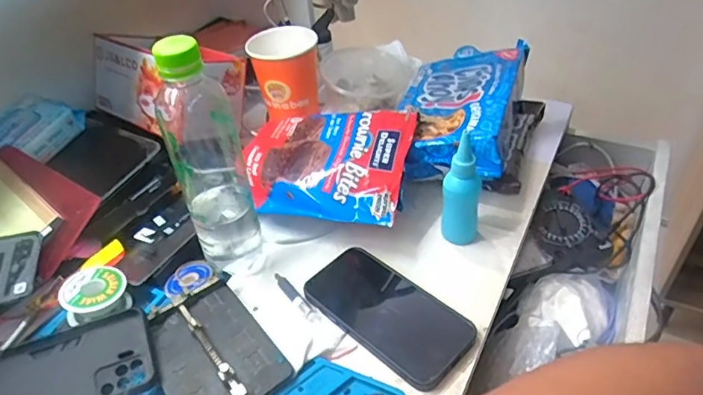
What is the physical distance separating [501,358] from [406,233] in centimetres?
14.9

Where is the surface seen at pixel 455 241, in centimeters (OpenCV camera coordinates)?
(10.3, 4.3, 51.2)

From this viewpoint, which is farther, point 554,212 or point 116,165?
point 116,165

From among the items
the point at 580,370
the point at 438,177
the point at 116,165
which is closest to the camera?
the point at 580,370

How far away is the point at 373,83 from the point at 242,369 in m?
0.414

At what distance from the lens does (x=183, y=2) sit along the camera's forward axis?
88.7 centimetres

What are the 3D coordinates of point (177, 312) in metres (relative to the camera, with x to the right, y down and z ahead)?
(-0.154, 0.102, 0.458)

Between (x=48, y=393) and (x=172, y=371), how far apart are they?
0.307 feet

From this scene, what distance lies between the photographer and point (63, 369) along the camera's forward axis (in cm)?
41.4

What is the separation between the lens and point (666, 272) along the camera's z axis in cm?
118.7

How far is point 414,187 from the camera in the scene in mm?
578

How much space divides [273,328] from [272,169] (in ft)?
0.588

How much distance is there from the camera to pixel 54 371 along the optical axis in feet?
1.355

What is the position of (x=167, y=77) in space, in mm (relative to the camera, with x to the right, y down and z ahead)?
(-136, -89, 382)

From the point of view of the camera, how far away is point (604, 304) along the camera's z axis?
1.750 feet

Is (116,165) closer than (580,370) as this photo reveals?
No

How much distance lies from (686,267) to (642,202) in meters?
0.748

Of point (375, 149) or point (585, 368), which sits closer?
point (585, 368)

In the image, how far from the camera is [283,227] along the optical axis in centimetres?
54.8

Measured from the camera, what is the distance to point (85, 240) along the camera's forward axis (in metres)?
0.545

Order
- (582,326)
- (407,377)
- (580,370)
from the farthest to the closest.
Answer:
(582,326)
(407,377)
(580,370)

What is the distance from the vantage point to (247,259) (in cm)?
52.2

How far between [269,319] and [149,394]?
11.2 cm
